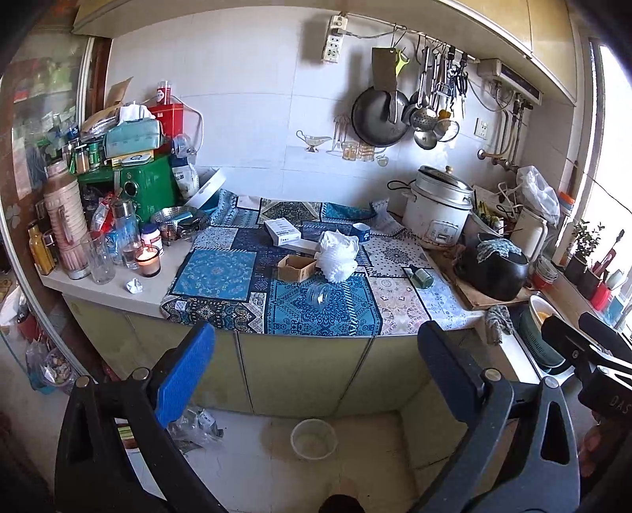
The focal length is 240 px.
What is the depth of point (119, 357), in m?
0.61
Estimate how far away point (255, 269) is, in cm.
61.0
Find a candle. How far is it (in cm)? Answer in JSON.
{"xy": [148, 259], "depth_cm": 49.4}
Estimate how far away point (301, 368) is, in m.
0.63
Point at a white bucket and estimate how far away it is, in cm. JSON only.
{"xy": [312, 439], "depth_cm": 80.7}
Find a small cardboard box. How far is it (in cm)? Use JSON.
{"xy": [297, 271], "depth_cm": 57.0}
